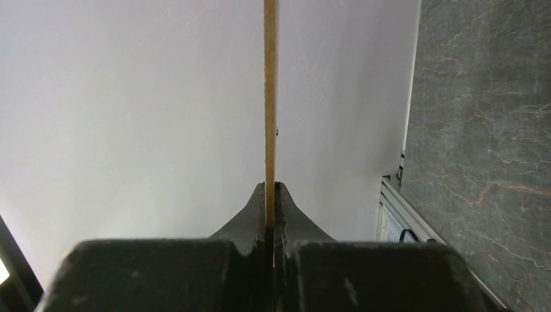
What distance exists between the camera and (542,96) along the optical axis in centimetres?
28.7

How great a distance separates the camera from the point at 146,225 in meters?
0.70

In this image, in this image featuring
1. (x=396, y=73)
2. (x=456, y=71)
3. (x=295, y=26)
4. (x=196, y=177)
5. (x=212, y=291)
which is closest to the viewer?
(x=212, y=291)

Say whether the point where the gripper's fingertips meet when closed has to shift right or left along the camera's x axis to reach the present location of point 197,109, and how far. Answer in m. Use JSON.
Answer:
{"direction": "left", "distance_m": 0.161}

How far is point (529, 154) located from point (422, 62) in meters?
0.25

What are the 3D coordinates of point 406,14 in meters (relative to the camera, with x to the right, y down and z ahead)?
(0.263, -0.283, 0.555)

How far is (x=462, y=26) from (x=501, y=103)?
0.13 m

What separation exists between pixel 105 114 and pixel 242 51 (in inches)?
12.42

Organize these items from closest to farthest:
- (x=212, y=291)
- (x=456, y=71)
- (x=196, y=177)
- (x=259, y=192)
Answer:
(x=212, y=291), (x=259, y=192), (x=456, y=71), (x=196, y=177)

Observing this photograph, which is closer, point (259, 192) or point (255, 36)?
point (259, 192)

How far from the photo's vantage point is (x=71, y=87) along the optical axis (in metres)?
0.56

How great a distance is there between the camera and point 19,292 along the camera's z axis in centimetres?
149.2

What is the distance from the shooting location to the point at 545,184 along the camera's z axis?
294mm

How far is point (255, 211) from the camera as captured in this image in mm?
101

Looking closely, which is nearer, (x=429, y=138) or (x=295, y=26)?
(x=429, y=138)

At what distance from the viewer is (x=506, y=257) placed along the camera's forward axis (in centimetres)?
35.1

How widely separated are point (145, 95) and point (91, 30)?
0.481 feet

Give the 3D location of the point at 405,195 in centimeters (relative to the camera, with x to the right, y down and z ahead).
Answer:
(27.8, 8.1, 59.4)

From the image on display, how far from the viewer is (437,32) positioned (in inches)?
17.32

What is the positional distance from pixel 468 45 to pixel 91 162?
0.73m

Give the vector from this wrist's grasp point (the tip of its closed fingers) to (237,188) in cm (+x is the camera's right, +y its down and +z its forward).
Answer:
(-8.7, 6.0, 53.1)

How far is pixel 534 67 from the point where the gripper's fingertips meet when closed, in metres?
0.33

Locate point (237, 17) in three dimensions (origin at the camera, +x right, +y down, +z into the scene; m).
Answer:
(-0.070, -0.265, 0.534)

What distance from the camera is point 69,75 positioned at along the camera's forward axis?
550 millimetres

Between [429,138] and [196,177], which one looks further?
[196,177]

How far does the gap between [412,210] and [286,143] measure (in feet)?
0.98

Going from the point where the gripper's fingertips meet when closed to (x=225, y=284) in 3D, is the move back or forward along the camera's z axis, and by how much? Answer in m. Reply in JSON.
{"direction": "back", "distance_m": 0.115}
